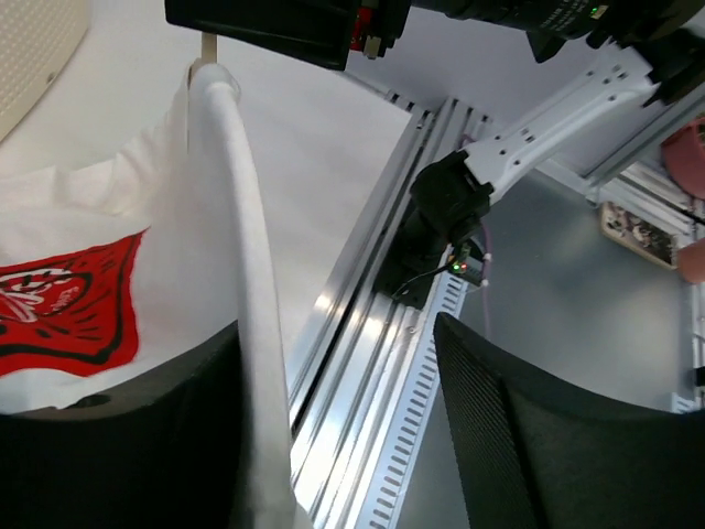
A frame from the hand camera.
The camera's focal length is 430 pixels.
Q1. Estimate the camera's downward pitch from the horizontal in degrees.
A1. 59

